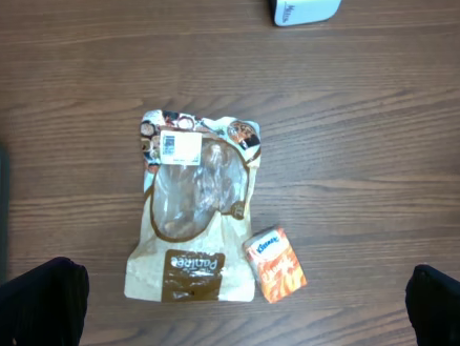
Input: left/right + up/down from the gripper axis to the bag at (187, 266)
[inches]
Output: It's 2.7 in left and 8.4 in down in the gripper's frame.
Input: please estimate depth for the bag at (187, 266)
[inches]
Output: Estimated at 15.5 in.
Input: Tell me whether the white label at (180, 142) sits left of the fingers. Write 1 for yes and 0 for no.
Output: 1
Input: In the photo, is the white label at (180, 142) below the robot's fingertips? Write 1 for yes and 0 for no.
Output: 0.
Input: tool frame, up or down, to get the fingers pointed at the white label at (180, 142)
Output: The gripper should go down.
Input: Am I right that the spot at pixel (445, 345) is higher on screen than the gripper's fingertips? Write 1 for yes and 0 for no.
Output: 0.
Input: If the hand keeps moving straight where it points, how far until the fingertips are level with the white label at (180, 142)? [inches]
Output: Looks like 12.0 in.
